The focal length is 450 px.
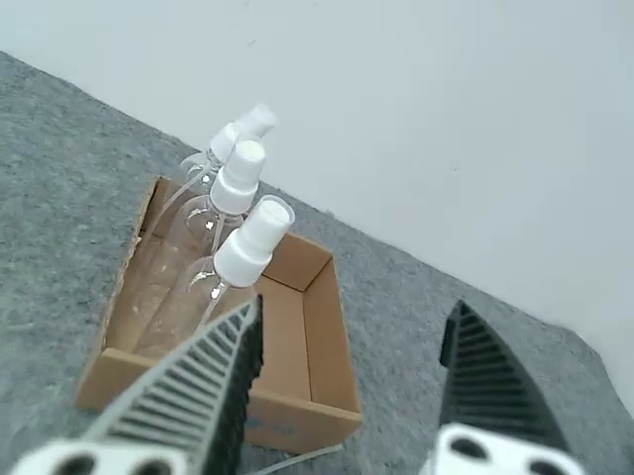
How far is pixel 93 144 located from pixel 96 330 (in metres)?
0.16

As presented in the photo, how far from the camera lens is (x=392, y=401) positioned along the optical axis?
326 mm

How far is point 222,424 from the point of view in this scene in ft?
0.28

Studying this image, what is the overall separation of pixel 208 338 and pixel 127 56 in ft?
1.38

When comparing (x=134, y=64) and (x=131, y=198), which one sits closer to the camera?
(x=131, y=198)

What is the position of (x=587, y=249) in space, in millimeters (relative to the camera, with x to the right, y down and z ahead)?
(376, 12, 619)

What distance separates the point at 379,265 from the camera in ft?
1.51

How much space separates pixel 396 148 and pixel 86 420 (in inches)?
16.10

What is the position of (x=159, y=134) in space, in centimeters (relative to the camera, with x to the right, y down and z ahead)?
(-13.7, -9.4, 39.5)

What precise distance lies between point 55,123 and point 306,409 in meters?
0.28

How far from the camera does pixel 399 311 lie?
1.394 feet

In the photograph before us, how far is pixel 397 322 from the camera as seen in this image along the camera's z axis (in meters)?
0.41

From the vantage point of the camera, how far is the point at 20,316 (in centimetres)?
23.0

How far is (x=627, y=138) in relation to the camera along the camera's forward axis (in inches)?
20.18

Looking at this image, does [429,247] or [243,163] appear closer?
[243,163]

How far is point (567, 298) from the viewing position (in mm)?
681

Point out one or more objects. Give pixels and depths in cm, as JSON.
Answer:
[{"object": "pale wall", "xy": [445, 120], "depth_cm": 49.3}, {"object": "white spray tops", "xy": [241, 178], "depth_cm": 23.6}]

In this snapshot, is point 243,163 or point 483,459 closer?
point 483,459
